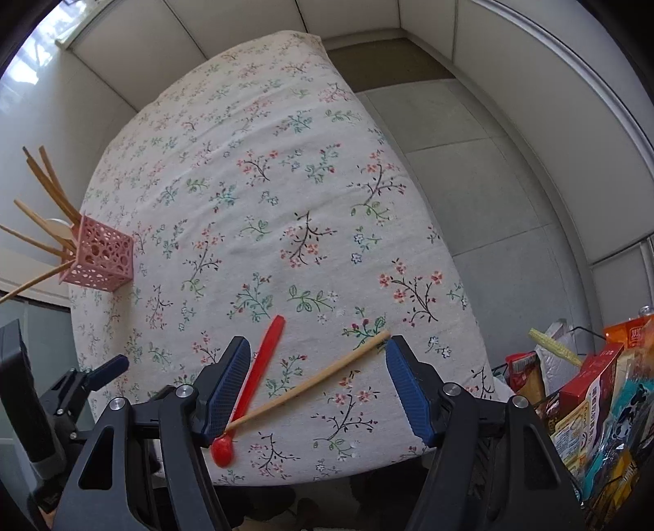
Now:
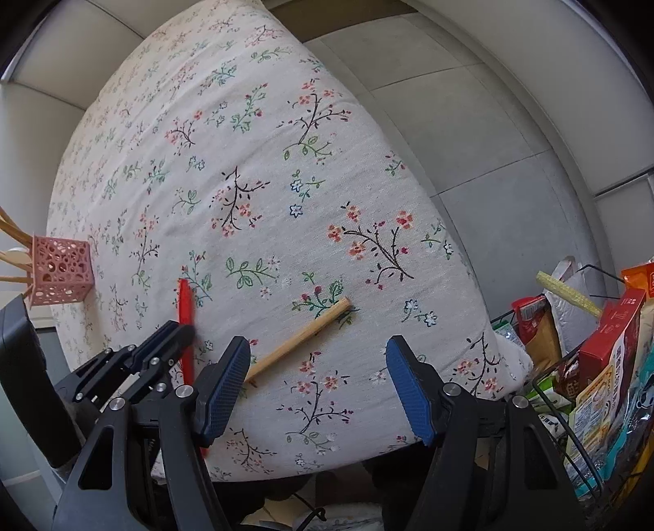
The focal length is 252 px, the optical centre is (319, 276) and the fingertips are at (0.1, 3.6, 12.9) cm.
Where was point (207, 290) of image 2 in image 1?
[267, 309]
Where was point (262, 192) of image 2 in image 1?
[329, 238]
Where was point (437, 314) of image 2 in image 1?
[451, 349]
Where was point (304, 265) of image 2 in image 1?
[357, 301]
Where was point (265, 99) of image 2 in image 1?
[338, 158]
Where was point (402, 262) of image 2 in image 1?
[431, 308]
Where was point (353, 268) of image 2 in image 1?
[395, 308]
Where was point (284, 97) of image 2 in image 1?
[354, 161]
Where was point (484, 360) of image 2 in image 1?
[482, 388]
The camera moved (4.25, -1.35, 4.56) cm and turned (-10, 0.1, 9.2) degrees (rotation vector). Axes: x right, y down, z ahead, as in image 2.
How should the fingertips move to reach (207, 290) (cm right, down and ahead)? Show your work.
Match in image 1: (267, 309)
Lens distortion: too large to triangulate
Estimated depth ≈ 18.7 cm
Right of the camera ≈ -8.9 cm
Down from the camera ≈ 1.1 cm
Offset = (right, down, depth) − fingertips = (-8.9, 1.1, 18.7) − (0.1, 3.6, 12.9) = (-9.0, -2.5, 5.8) cm
Between the fingers? no
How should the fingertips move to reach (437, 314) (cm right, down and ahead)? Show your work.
Match in image 1: (451, 349)
Lens distortion: too large to triangulate
Estimated depth ≈ 14.5 cm
Right of the camera ≈ 7.4 cm
Down from the camera ≈ 2.4 cm
Offset = (right, down, depth) − fingertips = (7.4, 2.4, 14.5) − (0.1, 3.6, 12.9) = (7.3, -1.2, 1.6) cm
Between the fingers? no
